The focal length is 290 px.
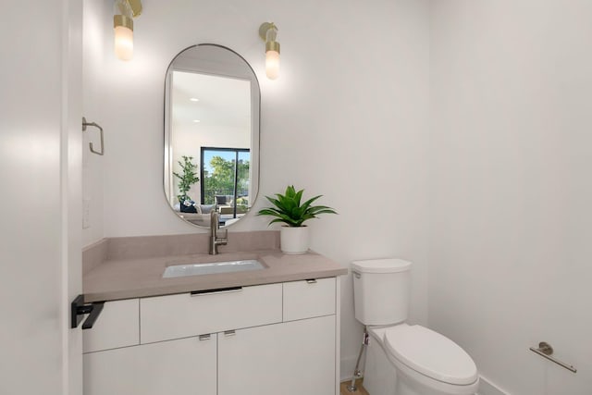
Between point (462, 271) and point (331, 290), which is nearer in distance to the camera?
point (331, 290)

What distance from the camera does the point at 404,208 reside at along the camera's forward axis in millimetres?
2141

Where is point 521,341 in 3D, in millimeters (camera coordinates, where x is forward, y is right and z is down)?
(1562, 1209, 774)

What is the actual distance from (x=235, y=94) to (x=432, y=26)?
1.59 m

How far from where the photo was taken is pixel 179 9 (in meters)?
1.62

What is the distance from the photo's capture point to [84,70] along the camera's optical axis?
127cm

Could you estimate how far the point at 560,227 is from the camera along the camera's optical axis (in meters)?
1.39

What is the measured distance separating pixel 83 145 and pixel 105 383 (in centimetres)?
97

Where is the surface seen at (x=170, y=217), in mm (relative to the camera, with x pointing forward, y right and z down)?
(1648, -710, 115)

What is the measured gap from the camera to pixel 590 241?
1.28 meters

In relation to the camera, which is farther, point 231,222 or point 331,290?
point 231,222

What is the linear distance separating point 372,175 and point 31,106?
183 cm

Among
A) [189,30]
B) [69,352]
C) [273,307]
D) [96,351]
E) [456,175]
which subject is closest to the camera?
[69,352]

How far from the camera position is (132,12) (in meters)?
1.51

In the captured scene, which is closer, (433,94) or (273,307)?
(273,307)

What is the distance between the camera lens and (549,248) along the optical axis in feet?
4.70

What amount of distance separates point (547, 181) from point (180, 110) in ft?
6.42

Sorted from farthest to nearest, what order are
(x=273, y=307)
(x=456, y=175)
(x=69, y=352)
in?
(x=456, y=175) → (x=273, y=307) → (x=69, y=352)

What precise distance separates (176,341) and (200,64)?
1440 mm

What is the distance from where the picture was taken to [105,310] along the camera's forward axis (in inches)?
41.4

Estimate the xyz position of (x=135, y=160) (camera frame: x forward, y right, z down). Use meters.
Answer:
(1.57, -0.87, -0.20)

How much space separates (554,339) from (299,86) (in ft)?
6.31

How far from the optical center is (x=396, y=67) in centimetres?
211
